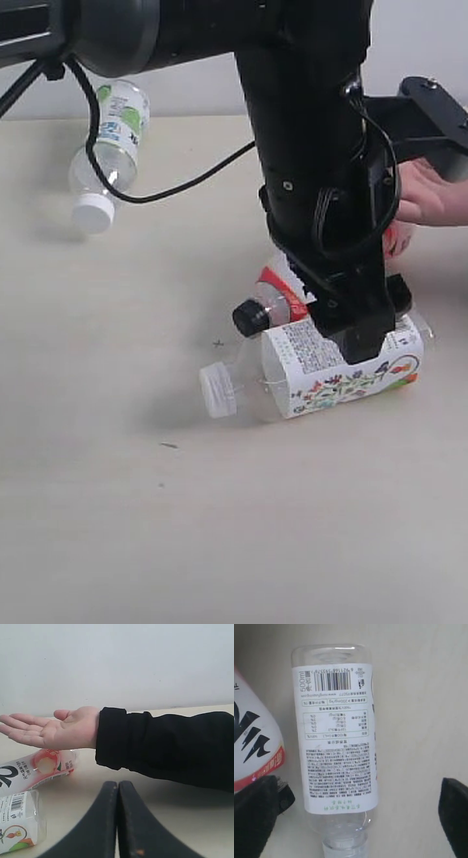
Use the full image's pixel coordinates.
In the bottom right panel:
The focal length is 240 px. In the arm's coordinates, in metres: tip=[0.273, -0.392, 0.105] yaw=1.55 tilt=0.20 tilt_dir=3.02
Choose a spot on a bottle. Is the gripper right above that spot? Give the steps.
Bottle: at (336, 736)
Where the gripper would land: (359, 761)
Gap right in the image ~ -0.017 m
Gap up in the image ~ 0.020 m
Image right, in the arm's axes = (cos(yaw), sin(yaw)) = (cos(1.55), sin(1.55)) = (0.021, 1.000)
Image up, in the arm's axes = (-sin(yaw), cos(yaw)) = (-1.000, 0.021)
Move = gap right * image right + gap up * image up = -0.017 * (0.021, 1.000) + 0.020 * (-1.000, 0.021) = (-0.020, -0.017) m
New position = tip + move = (0.273, -0.392) + (-0.020, -0.017) = (0.253, -0.409) m
Distance to move = sqrt((-0.020)**2 + (-0.017)**2) = 0.026 m
Lined up (within 0.02 m)? 0.026 >= 0.02, so no
